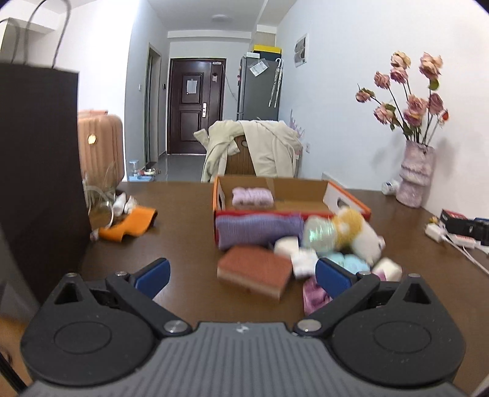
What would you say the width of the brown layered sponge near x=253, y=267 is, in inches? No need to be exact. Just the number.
4
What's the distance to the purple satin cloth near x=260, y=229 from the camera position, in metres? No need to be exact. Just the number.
0.34
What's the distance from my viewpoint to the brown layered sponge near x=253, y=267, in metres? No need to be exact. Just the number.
0.31
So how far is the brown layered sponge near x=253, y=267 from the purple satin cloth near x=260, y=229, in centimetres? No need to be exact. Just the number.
6
